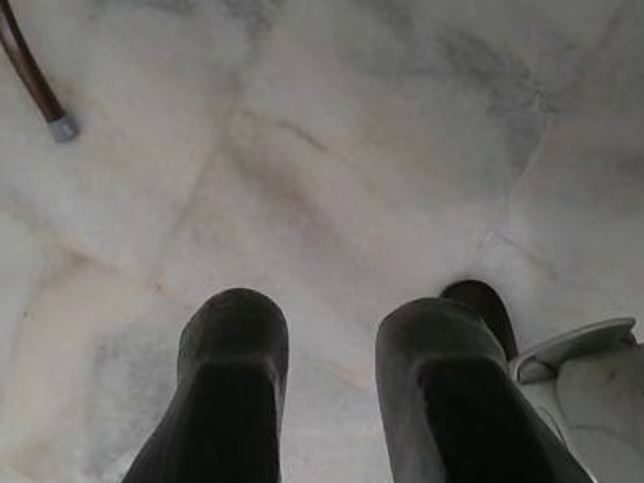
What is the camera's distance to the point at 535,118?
2.031 feet

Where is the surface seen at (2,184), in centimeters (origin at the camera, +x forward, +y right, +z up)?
(66.4, -33.0, 5.9)

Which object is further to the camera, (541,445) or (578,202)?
(578,202)

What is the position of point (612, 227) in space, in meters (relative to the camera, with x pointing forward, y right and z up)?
(0.611, 0.262, 0.011)

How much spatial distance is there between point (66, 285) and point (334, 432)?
309mm

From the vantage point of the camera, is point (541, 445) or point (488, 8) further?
point (488, 8)

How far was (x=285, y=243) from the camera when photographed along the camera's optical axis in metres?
0.634

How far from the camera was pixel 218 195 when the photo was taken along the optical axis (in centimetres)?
64.0

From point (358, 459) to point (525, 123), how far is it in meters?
0.353

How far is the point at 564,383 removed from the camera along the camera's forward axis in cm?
31.2

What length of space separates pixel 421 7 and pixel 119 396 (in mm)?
478

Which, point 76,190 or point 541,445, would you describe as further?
point 76,190

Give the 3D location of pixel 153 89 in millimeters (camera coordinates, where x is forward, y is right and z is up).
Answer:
(648, -166, 148)

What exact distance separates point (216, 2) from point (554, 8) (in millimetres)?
312

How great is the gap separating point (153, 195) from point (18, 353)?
0.222 m

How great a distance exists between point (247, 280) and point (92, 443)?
23.8cm

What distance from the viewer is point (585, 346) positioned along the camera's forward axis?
0.350 meters

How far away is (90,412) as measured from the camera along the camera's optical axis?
653 mm

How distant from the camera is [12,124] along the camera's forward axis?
0.663 metres

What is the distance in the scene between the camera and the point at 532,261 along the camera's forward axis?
0.616 m

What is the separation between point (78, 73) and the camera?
656 mm
